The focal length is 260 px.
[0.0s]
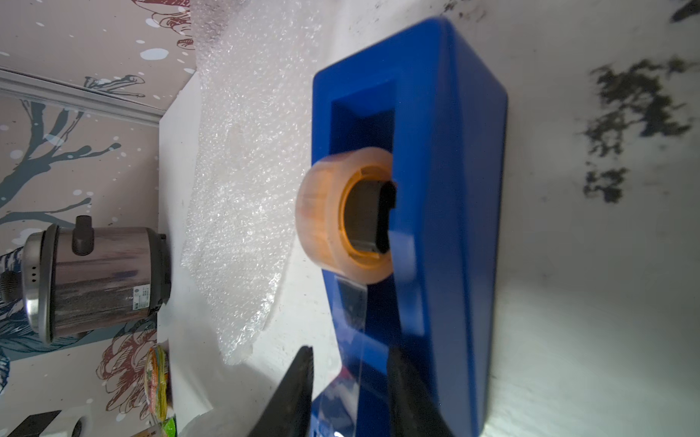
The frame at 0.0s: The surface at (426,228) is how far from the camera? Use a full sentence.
The image puts the surface at (426,228) at a depth of 7.6 cm.

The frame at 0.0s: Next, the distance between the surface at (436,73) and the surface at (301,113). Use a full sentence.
Taking depth into account, the surface at (436,73) and the surface at (301,113) are 17.7 cm apart.

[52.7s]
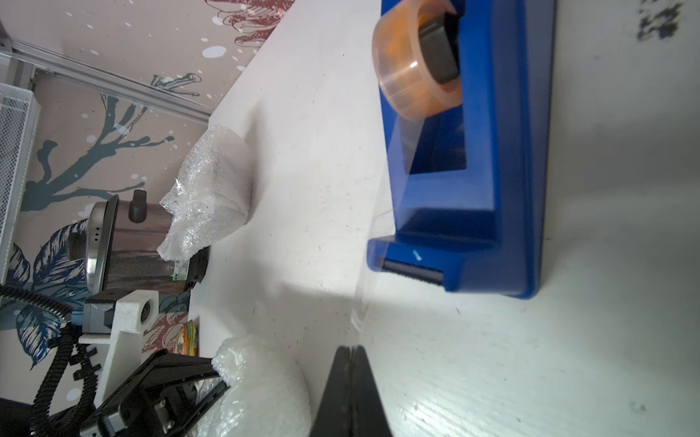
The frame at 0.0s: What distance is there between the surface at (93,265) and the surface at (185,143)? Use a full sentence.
Taking depth into account, the surface at (93,265) and the surface at (185,143) are 26.3 cm apart.

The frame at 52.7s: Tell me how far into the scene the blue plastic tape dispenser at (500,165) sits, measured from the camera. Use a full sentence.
The distance between the lens and the blue plastic tape dispenser at (500,165) is 9.5 cm.

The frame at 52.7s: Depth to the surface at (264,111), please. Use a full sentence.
From the lens, the surface at (264,111) is about 40.9 cm away.

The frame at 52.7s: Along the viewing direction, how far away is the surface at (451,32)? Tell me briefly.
The surface at (451,32) is at a depth of 9.6 cm.

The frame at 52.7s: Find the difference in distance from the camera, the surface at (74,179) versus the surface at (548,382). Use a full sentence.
The distance from the camera to the surface at (74,179) minus the distance to the surface at (548,382) comes out to 48.6 cm.

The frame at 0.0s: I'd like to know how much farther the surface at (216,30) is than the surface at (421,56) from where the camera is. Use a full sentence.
The depth of the surface at (216,30) exceeds that of the surface at (421,56) by 28.6 cm.

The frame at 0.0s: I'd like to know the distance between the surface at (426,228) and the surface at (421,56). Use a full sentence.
The surface at (421,56) lies at a distance from the surface at (426,228) of about 4.7 cm.

